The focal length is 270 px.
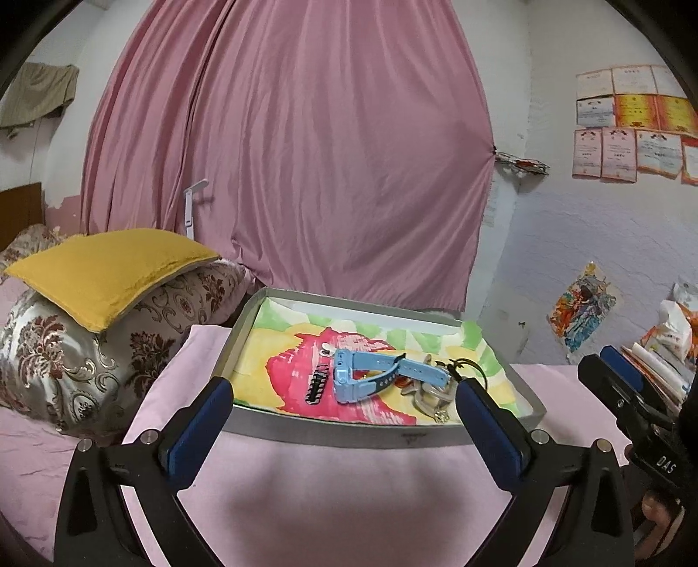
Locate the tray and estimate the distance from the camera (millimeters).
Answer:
(384, 436), 190 millimeters

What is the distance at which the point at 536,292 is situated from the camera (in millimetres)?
1091

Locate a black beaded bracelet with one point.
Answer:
(477,364)

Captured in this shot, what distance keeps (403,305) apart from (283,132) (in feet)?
3.580

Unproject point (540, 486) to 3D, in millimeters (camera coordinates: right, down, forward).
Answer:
(51, 48, 43)

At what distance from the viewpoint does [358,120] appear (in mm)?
1055

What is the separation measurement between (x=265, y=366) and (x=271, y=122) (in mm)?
1248

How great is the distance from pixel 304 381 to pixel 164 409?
142 millimetres

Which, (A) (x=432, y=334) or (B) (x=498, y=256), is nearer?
(A) (x=432, y=334)

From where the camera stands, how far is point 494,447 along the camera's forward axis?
0.237 feet

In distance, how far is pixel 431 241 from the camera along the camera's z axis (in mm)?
1318

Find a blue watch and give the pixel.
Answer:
(371,377)

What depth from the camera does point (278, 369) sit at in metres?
0.270

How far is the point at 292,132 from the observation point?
1075 mm

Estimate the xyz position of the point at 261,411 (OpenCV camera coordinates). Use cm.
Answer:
(-5.8, 7.4, 17.0)

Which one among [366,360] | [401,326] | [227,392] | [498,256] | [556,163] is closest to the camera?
[227,392]

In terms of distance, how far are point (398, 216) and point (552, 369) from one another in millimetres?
1035

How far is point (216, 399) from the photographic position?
9.3cm

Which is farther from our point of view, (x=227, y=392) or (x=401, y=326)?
(x=401, y=326)

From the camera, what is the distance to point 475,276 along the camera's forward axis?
142.7 centimetres
